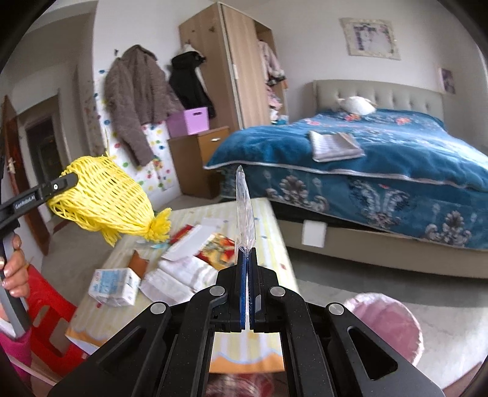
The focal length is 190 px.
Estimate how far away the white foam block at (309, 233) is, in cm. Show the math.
Actual size ≈ 8.9 cm
Endpoints: (301, 232), (325, 235)
Size in pixels = √((325 - 301)² + (235 - 232)²) = 24 px
Distance from the camera = focal length · actual size / size in pixels = 190 · 8.9 / 24 = 70.5 cm
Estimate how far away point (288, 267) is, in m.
0.38
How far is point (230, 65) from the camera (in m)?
1.33
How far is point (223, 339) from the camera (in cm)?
21.7
